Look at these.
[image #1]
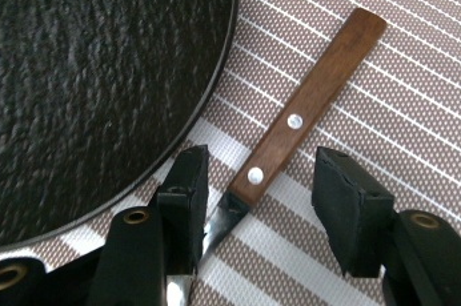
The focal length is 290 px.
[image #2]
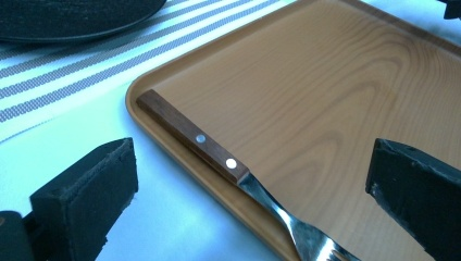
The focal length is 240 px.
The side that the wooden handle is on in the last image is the left.
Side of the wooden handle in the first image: right.
